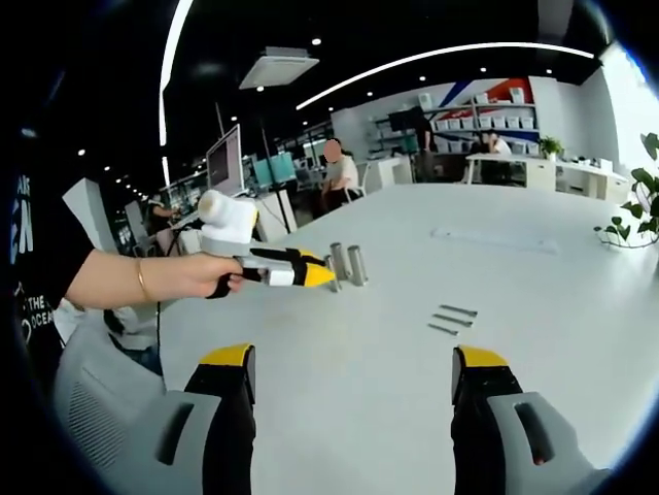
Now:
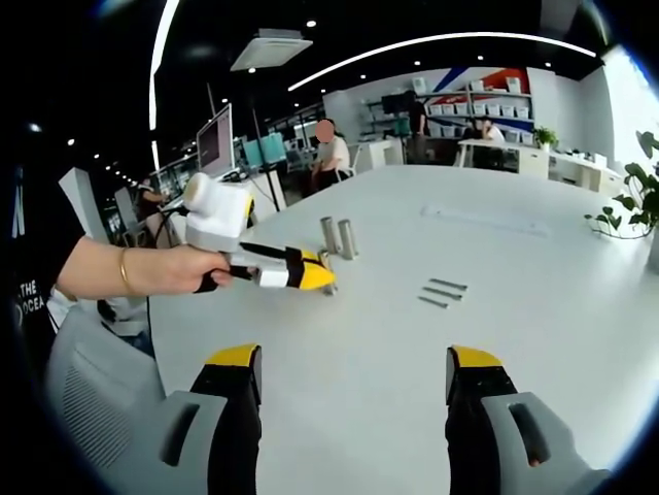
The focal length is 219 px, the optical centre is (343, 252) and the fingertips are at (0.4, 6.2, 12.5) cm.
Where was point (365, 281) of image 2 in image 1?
[374, 305]
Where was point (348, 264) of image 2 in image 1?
[358, 290]
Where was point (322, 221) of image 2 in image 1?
[332, 246]
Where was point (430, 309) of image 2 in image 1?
[440, 336]
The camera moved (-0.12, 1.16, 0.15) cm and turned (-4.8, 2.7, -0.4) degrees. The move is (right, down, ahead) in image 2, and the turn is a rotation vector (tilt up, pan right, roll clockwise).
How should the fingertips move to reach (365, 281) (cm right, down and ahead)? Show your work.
In image 1: (374, 305)
Lens distortion: small
With the camera's turn undone = (374, 305) rotated by (4.8, -2.7, 0.4) degrees = (363, 286)
Disparity in y = 286 - 281 = 5 px, too small to triangulate
Estimated depth ≈ 30.5 cm
Right of the camera = (x - centre x) × depth / focal length = (365 - 343) × 30.5 / 219 = 3.1 cm
Down from the camera = (y - centre y) × depth / focal length = (281 - 252) × 30.5 / 219 = 4.0 cm
Offset = (right, down, depth) - fingertips = (3.1, 4.0, 30.5) - (0.4, 6.2, 12.5) = (2.7, -2.2, 18.0) cm
Is that point where the fingertips would close? no
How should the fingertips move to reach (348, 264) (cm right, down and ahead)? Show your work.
In image 1: (358, 290)
Lens distortion: small
With the camera's turn undone = (358, 290) rotated by (4.8, -2.7, 0.4) degrees = (347, 271)
Disparity in y = 271 - 264 = 7 px, too small to triangulate
Estimated depth ≈ 34.9 cm
Right of the camera = (x - centre x) × depth / focal length = (348 - 343) × 34.9 / 219 = 0.8 cm
Down from the camera = (y - centre y) × depth / focal length = (264 - 252) × 34.9 / 219 = 1.9 cm
Offset = (right, down, depth) - fingertips = (0.8, 1.9, 34.9) - (0.4, 6.2, 12.5) = (0.4, -4.3, 22.4) cm
Is that point where the fingertips would close? no
